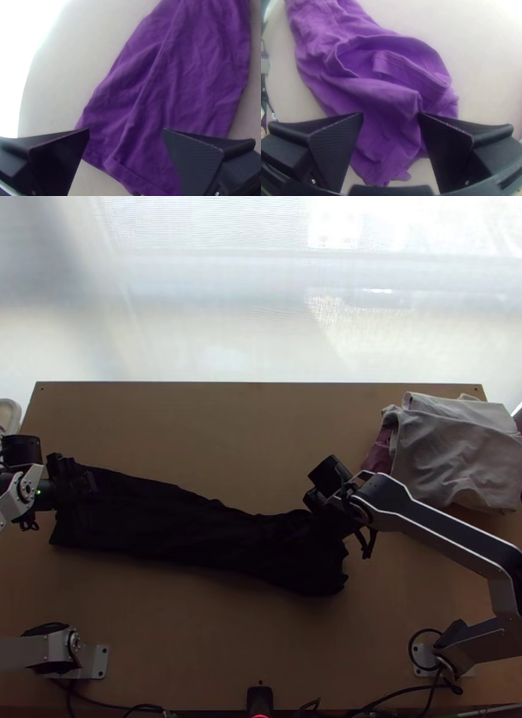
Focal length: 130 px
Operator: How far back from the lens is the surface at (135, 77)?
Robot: About 6.4 inches.
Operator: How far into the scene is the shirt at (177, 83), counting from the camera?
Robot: About 5.7 inches.
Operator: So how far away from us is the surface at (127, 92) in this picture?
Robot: About 6.6 inches.
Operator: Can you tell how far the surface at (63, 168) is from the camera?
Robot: About 2.4 inches.
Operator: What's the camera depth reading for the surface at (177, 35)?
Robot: About 5.6 inches.
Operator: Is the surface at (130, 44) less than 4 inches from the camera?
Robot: No.
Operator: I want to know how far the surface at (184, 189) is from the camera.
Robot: About 2.6 inches.
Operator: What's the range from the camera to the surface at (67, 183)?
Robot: About 2.5 inches.
